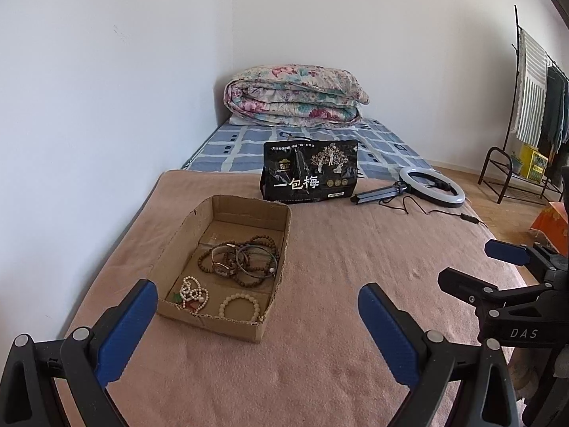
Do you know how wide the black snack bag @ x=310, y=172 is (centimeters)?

15.1 centimeters

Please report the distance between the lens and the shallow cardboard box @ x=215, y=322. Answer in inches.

10.8 inches

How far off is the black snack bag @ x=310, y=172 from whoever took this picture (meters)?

0.554 meters

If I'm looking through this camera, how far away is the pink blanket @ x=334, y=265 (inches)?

16.3 inches

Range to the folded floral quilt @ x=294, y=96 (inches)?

44.3 inches

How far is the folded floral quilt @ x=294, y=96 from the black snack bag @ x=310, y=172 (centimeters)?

75.9 centimeters

